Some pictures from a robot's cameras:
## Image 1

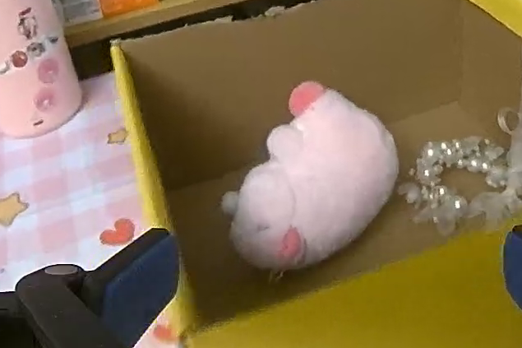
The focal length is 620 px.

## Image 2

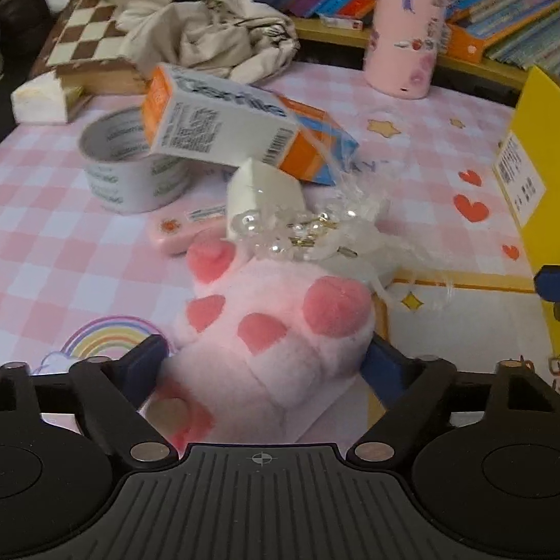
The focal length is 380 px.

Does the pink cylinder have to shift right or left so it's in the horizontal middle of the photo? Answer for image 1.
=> right
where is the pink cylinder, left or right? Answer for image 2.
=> right
